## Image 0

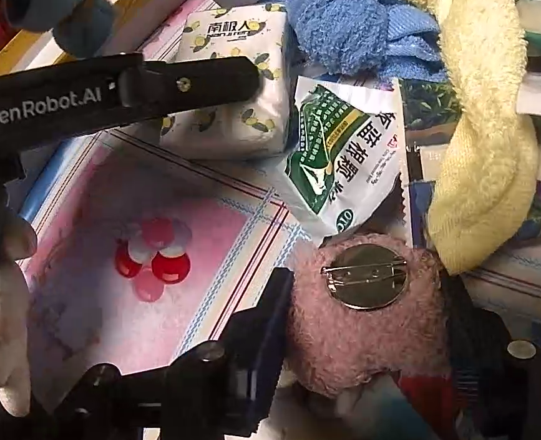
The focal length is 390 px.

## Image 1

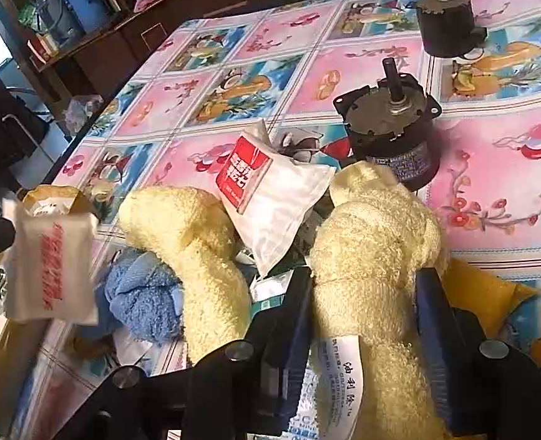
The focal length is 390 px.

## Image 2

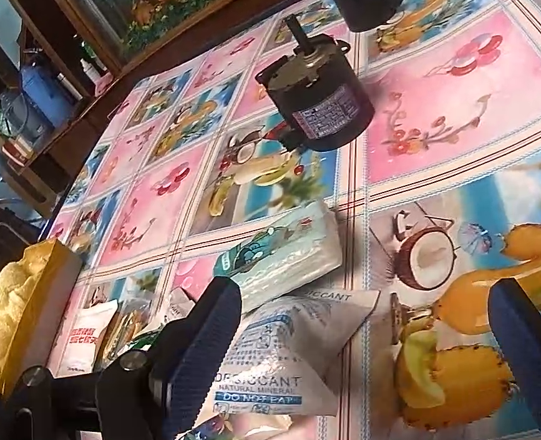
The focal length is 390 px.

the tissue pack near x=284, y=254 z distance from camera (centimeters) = 17.8
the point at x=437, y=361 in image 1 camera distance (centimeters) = 7.9
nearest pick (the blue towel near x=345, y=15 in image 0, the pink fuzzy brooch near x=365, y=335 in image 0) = pink fuzzy brooch
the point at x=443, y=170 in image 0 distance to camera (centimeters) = 10.9
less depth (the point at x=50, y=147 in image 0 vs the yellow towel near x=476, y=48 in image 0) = yellow towel near x=476, y=48 in image 0
